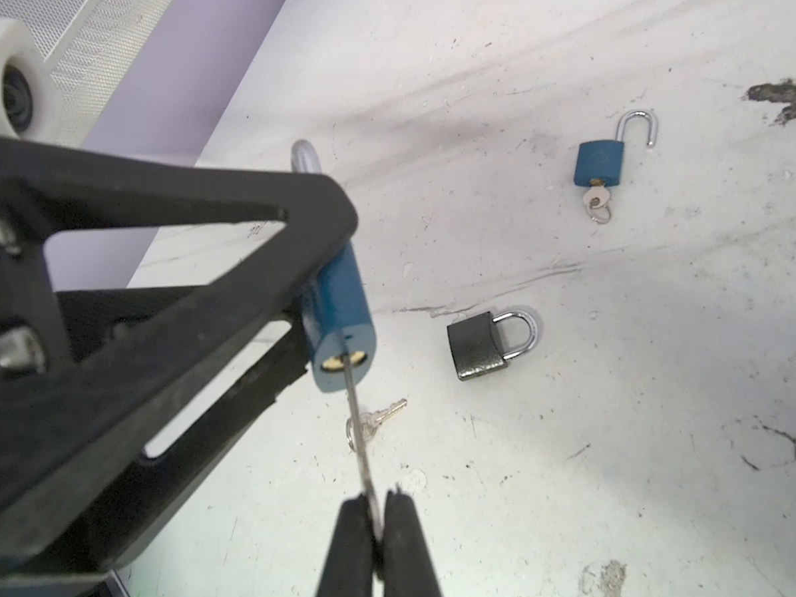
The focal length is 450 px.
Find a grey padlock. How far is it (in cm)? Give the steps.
Location: (480, 355)
Endpoints: (451, 354), (536, 325)
Size in the image = √((536 - 451)² + (354 - 325)²) = 90 px
True size ≈ 5.1 cm
Distance = focal length · true size / size in the image = 450 · 5.1 / 90 = 25.5 cm
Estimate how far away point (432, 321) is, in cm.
29.4
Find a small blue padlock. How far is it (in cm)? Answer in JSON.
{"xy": [600, 158], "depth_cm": 26.8}
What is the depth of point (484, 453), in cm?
24.5
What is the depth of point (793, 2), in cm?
25.5
